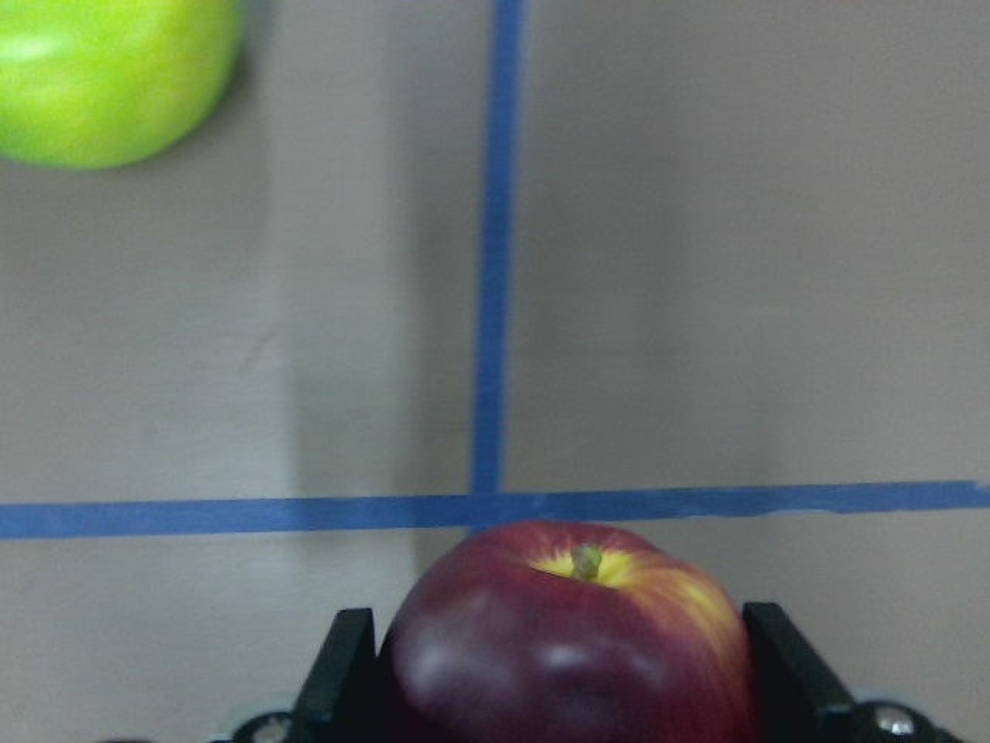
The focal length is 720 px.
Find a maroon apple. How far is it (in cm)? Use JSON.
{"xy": [548, 630], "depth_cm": 12.3}
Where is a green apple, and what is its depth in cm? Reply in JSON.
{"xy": [109, 81], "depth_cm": 15.3}
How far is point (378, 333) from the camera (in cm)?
21.9
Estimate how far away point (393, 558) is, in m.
0.221
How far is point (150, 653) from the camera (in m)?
0.211
